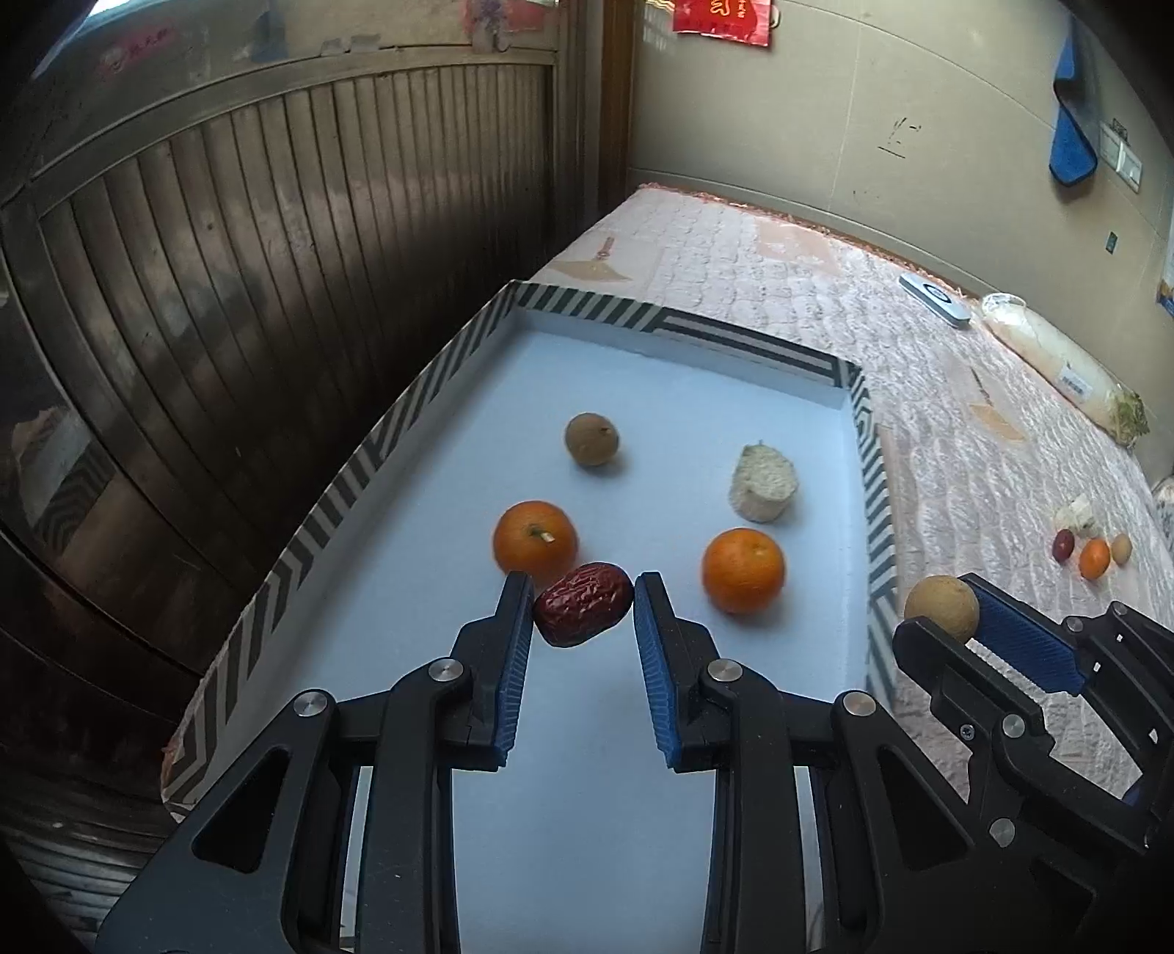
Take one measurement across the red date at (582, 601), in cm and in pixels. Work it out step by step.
Actual size ≈ 1.8 cm
Endpoints: (567, 574), (599, 632)
Apparent size = sqrt((599 - 567)^2 + (632 - 574)^2) = 66 px
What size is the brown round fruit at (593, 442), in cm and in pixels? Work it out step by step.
Actual size ≈ 2.5 cm
Endpoints: (576, 415), (606, 463)
Apparent size = sqrt((606 - 576)^2 + (463 - 415)^2) = 57 px
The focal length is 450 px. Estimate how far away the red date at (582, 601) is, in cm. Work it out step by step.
Depth = focal length * actual size / apparent size = 450 * 1.8 / 66 = 12.3 cm
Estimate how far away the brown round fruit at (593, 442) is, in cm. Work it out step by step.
Depth = focal length * actual size / apparent size = 450 * 2.5 / 57 = 19.7 cm
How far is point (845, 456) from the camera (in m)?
0.23
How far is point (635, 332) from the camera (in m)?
0.27
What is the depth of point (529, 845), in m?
0.12
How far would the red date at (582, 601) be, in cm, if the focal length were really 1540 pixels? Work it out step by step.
Depth = focal length * actual size / apparent size = 1540 * 1.8 / 66 = 42.0 cm
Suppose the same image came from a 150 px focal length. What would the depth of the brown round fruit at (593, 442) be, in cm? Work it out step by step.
Depth = focal length * actual size / apparent size = 150 * 2.5 / 57 = 6.6 cm
